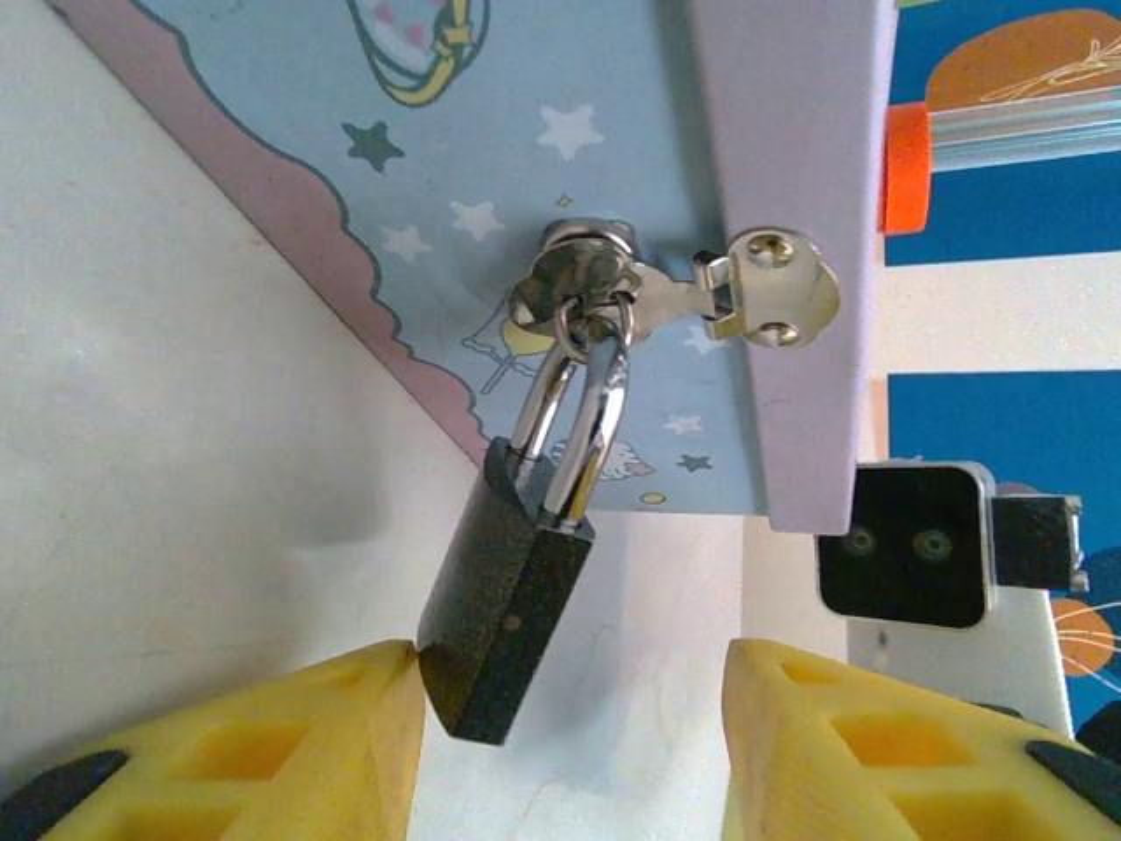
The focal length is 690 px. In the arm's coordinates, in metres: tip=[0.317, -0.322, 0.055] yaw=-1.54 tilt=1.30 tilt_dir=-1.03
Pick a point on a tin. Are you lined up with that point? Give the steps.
Tin: pixel (578, 106)
Spot straight below the gripper: (339, 652)
Offset right in the image ≈ -0.027 m (measured parallel to the ground, though from here the point appears right of the landing spot)
Offset up in the image ≈ 0.064 m
Image right, in the arm's axes = (cos(yaw), sin(yaw)) = (cos(-1.54), sin(-1.54)) = (0.031, -1.000)
Image up, in the arm's axes = (-sin(yaw), cos(yaw)) = (1.000, 0.031)
Move = offset right × image right + offset up × image up = -0.027 × (0.031, -1.000) + 0.064 × (1.000, 0.031) = (0.063, 0.029) m
Target = tip + move = (0.317, -0.322) + (0.063, 0.029) = (0.380, -0.293) m
Distance to move = √(0.063² + 0.029²) = 0.069 m
Lined up (within 0.02 m)? 0.069 ≥ 0.02, so no
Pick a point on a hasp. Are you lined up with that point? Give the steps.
Hasp: pixel (675, 289)
Spot straight below the gripper: (339, 652)
Offset right in the image ≈ -0.008 m (measured parallel to the ground, though from here the point appears right of the landing spot)
Offset up in the image ≈ 0.049 m
Image right, in the arm's axes = (cos(yaw), sin(yaw)) = (cos(-1.54), sin(-1.54)) = (0.031, -1.000)
Image up, in the arm's axes = (-sin(yaw), cos(yaw)) = (1.000, 0.031)
Move = offset right × image right + offset up × image up = -0.008 × (0.031, -1.000) + 0.049 × (1.000, 0.031) = (0.049, 0.010) m
Target = tip + move = (0.317, -0.322) + (0.049, 0.010) = (0.366, -0.312) m
Distance to move = √(0.049² + 0.010²) = 0.050 m
Lined up (within 0.02 m)? 0.050 ≥ 0.02, so no
